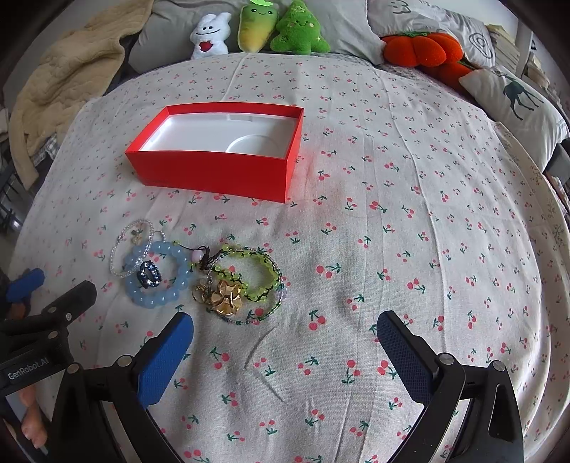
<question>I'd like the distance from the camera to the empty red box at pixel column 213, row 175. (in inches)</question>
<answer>7.5 in</answer>
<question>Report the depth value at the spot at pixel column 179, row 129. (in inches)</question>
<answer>8.3 in</answer>
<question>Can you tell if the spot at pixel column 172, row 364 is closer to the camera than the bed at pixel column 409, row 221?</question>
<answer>Yes</answer>
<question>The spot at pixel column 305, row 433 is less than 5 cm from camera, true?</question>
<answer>No</answer>
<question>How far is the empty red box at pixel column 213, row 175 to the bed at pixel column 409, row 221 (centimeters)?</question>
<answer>19.7 cm</answer>
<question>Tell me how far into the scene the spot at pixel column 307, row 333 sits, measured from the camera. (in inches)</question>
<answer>5.9 in</answer>
